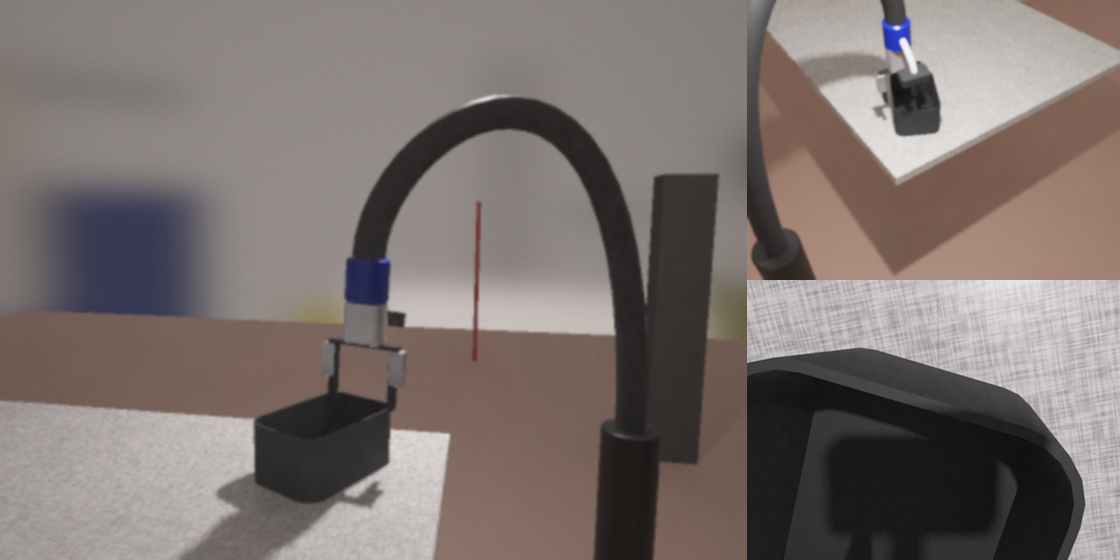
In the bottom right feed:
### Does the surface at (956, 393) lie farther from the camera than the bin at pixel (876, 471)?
no

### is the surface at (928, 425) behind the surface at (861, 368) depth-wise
yes

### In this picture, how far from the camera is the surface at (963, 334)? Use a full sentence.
As far as I can tell, the surface at (963, 334) is 0.182 metres from the camera.

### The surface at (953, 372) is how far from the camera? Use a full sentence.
Along the camera's viewing axis, the surface at (953, 372) is 0.186 metres out.

